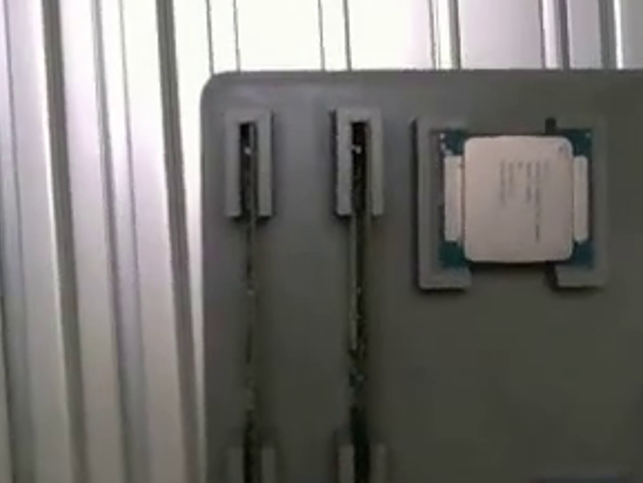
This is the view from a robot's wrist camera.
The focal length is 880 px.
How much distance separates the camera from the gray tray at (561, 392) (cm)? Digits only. 31.4
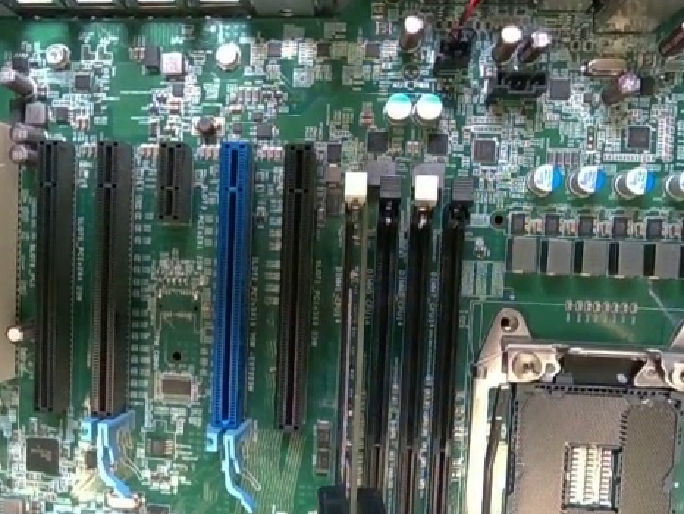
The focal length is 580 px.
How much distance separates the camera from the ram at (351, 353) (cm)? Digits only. 18.7
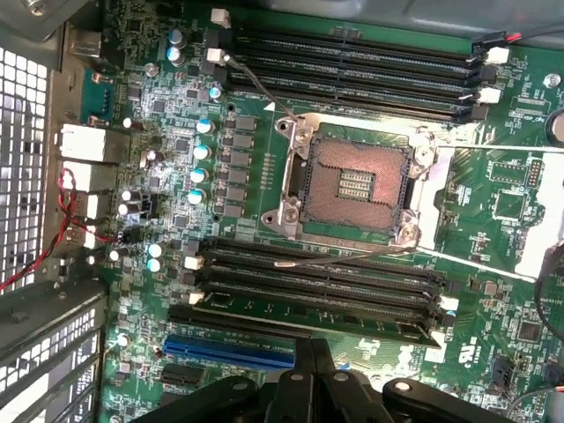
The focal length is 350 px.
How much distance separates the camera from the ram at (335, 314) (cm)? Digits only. 20.9
